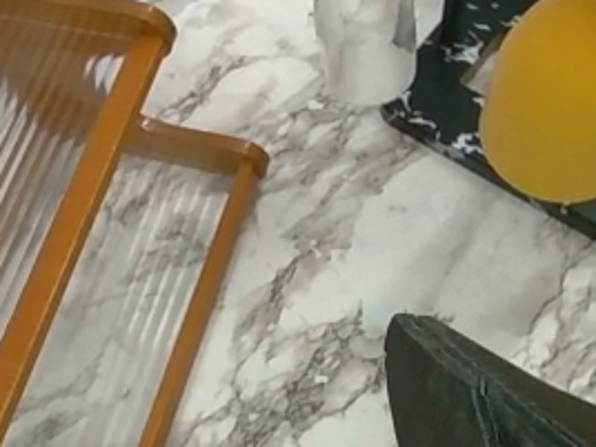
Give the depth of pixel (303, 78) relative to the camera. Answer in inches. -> I'd estimate 26.1in.
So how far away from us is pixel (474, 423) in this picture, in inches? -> About 4.4in from the camera.
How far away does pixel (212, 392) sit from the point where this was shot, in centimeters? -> Maybe 56.2cm.
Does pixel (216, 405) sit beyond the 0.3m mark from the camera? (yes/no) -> Yes
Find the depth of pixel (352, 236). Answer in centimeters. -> About 60.2cm from the camera.
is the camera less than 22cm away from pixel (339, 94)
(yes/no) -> No
